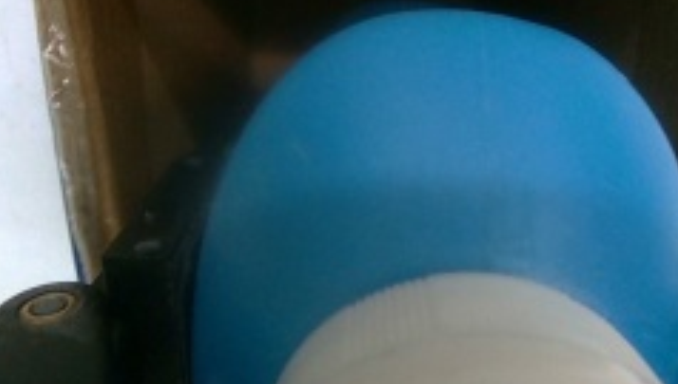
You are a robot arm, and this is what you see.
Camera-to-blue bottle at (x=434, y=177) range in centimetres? 6.8cm
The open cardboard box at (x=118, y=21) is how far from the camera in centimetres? 9.8cm
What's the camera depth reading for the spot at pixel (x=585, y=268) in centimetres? 6.9cm
